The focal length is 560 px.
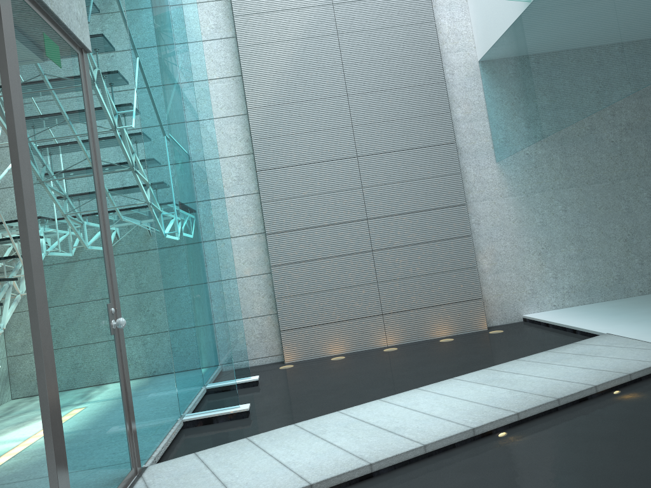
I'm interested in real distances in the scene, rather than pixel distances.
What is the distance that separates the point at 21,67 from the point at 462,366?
3.32 meters

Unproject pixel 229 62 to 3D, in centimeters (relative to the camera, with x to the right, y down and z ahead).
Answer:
(-97, -164, 570)

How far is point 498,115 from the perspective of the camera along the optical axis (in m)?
5.56

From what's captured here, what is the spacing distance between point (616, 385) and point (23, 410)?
176 inches

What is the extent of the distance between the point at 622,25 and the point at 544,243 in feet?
8.97

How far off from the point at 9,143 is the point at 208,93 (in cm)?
294

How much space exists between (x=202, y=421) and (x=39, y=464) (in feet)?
3.04

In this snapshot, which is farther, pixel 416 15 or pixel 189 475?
pixel 416 15

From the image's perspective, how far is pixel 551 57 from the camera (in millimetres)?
4362

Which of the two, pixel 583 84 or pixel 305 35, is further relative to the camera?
pixel 305 35

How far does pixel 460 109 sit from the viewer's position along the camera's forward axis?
581 cm

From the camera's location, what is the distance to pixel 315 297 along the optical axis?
539 cm

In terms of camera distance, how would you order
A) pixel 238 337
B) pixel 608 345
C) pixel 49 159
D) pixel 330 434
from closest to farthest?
pixel 49 159
pixel 330 434
pixel 608 345
pixel 238 337

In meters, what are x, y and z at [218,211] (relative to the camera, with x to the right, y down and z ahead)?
(-0.88, -0.11, 4.64)

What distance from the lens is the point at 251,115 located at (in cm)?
550

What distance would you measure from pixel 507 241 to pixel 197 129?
3454 millimetres

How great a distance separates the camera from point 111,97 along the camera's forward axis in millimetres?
3125

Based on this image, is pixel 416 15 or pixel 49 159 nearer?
pixel 49 159

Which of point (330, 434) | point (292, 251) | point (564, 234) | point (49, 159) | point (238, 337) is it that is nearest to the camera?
point (49, 159)

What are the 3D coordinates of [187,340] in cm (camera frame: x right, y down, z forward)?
(-89, 75, 363)

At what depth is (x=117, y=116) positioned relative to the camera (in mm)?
3195

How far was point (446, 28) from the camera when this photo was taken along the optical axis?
19.2 feet

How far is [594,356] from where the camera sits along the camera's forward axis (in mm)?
3508
